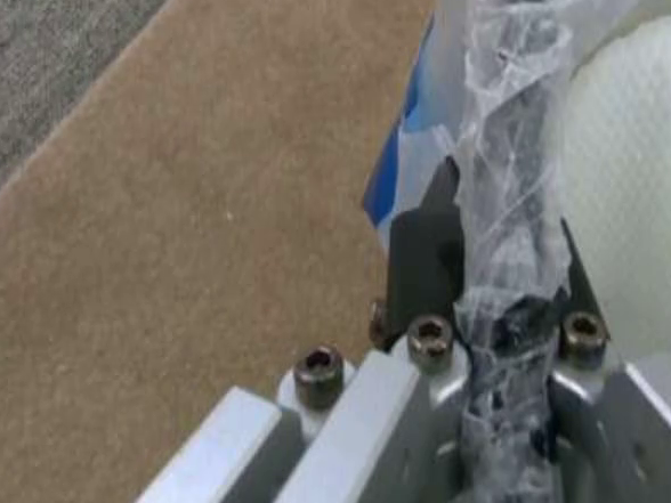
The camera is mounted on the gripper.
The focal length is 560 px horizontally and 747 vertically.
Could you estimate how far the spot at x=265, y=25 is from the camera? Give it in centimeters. Around 52.2 centimeters.
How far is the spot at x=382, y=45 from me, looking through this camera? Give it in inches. It's 20.7 inches away.
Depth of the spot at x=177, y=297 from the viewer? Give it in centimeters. It's about 44.7 centimeters away.
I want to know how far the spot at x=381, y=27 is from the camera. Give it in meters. Roughly 0.533 meters.
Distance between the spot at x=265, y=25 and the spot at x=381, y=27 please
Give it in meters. Roughly 0.109 meters.
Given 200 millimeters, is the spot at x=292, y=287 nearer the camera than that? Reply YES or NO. NO
